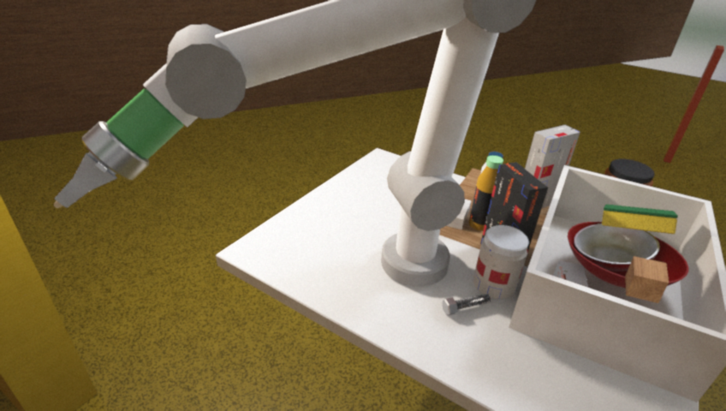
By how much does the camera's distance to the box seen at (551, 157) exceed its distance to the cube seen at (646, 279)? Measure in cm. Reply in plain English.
28.2 centimeters more distance.

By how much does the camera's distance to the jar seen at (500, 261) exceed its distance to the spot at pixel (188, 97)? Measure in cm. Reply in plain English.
16.4 centimeters more distance.

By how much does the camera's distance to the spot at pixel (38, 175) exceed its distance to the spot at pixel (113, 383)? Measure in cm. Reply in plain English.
95.6 centimeters more distance.

